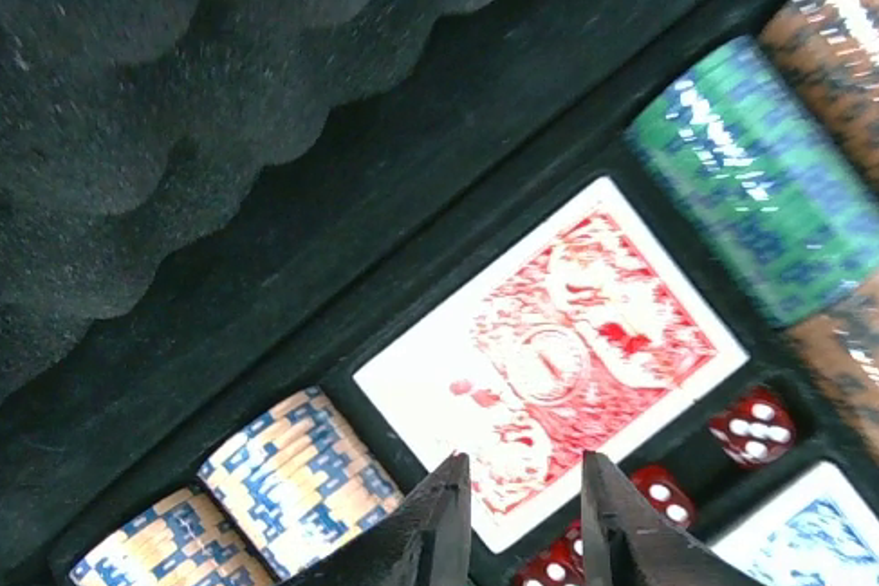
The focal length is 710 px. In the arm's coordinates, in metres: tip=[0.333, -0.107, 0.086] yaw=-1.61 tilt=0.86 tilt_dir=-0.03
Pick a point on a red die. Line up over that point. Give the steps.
Red die: pixel (757, 428)
Where the gripper would land: (526, 453)
Error right in the image ~ 0.064 m
Error up in the image ~ 0.007 m
Image right, in the arm's axes = (cos(yaw), sin(yaw)) = (cos(-1.61), sin(-1.61)) = (-0.039, -0.999)
Image up, in the arm's axes = (-sin(yaw), cos(yaw)) = (0.999, -0.039)
Move = error right * image right + error up * image up = 0.064 * (-0.039, -0.999) + 0.007 * (0.999, -0.039) = (0.004, -0.064) m
Target = tip + move = (0.333, -0.107) + (0.004, -0.064) = (0.337, -0.171) m
Length of the move = sqrt(0.004**2 + (-0.064)**2) = 0.064 m
Lined up to begin with (within 0.02 m)? 0.064 >= 0.02, so no
